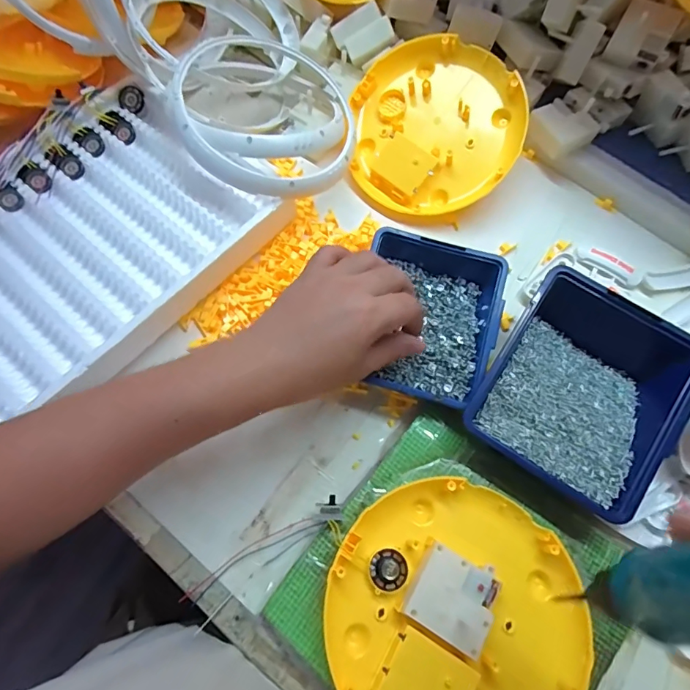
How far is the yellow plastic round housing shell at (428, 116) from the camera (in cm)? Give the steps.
Edges: (439, 33), (439, 220)
True size ≈ 20.1 cm
Apparent size = 220 − 33 = 187 px
Focal length ≈ 450 px
Distance from the camera = focal length × true size / apparent size = 450 × 20.1 / 187 = 48.4 cm
